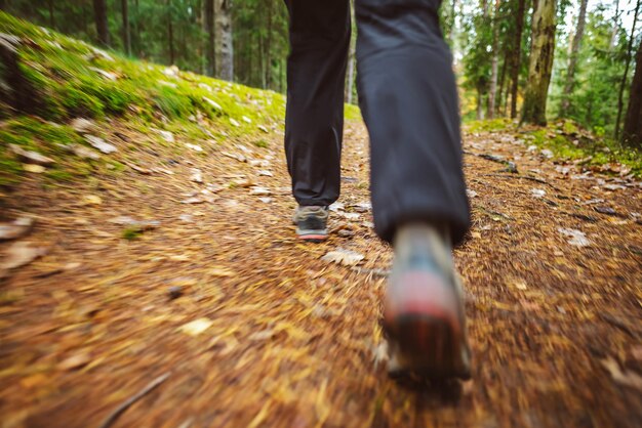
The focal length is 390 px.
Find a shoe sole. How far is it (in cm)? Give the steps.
Location: (427, 347)
Endpoints: (387, 335), (469, 361)
Size in pixels = sqrt((469 - 387)**2 + (361 - 335)**2) = 86 px
True size ~ 10.6 cm
Depth = focal length * true size / size in pixels = 390 * 10.6 / 86 = 48.1 cm
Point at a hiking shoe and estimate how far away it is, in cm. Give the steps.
Location: (425, 308)
Endpoints: (416, 226), (433, 378)
Size in pixels = sqrt((433 - 416)**2 + (378 - 226)**2) = 153 px
True size ~ 18.8 cm
Depth = focal length * true size / size in pixels = 390 * 18.8 / 153 = 47.9 cm
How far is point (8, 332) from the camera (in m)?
0.552
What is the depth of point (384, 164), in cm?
53.3
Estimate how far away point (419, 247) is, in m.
0.502
